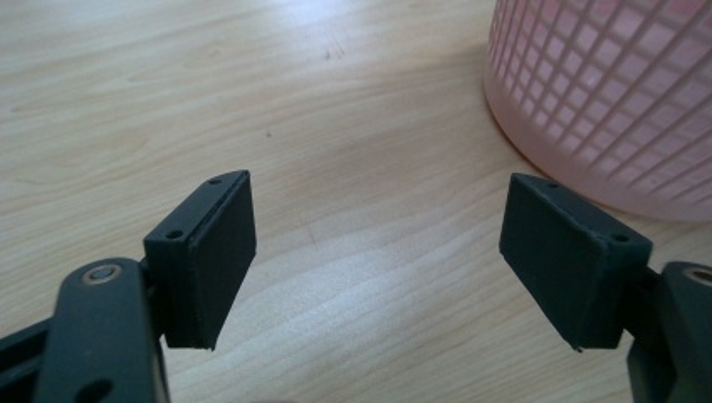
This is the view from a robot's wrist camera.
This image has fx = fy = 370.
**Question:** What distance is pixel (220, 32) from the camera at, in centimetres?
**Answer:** 27.8

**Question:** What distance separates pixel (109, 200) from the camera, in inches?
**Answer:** 8.2

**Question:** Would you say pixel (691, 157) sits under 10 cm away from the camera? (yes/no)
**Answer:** No

